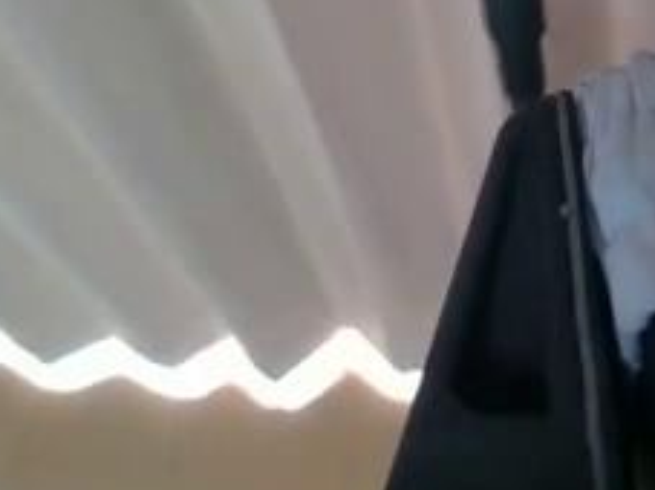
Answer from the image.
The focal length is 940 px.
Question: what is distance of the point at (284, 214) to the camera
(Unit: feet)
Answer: 3.6 feet

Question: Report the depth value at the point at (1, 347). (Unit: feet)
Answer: 4.9 feet

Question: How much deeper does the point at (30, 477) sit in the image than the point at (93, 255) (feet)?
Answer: 0.9 feet

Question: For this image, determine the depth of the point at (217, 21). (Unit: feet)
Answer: 2.7 feet

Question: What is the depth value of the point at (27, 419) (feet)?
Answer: 4.8 feet

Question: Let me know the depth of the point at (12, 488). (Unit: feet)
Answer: 4.6 feet

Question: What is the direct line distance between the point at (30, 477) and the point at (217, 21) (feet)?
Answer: 2.7 feet

